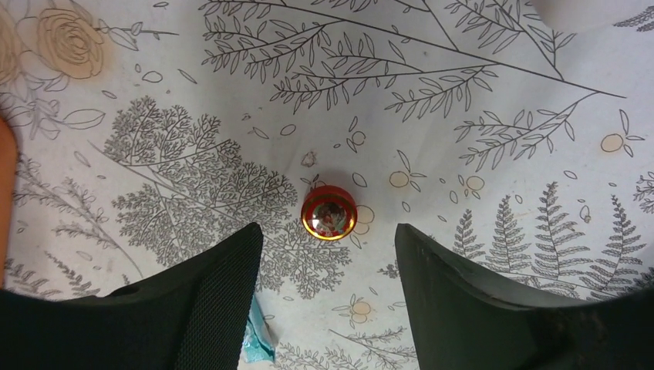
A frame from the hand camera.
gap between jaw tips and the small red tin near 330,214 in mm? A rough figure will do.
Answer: ~7 millimeters
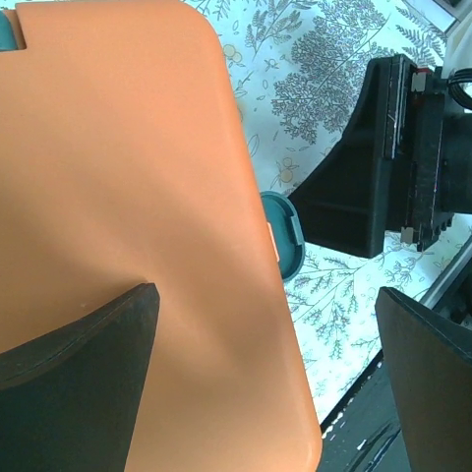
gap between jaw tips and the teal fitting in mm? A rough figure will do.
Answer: ~83 millimeters
